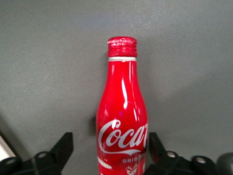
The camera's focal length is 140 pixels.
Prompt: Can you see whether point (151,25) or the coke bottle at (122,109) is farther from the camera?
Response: point (151,25)

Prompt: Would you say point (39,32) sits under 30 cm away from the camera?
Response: yep

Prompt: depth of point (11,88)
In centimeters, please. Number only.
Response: 16.2

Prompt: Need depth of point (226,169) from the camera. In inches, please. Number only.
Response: 6.2

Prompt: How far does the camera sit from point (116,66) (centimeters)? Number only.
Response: 12.2

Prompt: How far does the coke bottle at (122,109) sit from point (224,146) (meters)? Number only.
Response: 0.148

